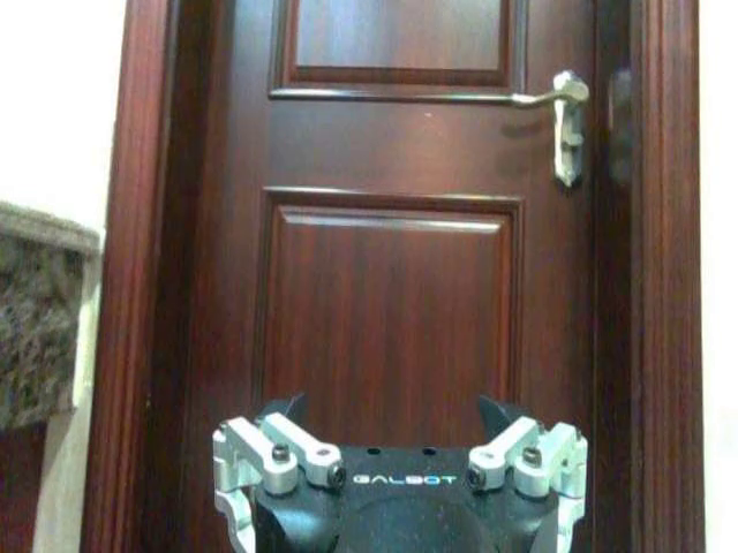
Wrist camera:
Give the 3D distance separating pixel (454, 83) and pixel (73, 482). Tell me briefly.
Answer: roughly 0.788 m
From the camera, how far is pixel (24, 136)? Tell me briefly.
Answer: Depth: 0.591 m.
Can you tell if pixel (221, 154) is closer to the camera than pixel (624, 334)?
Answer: No
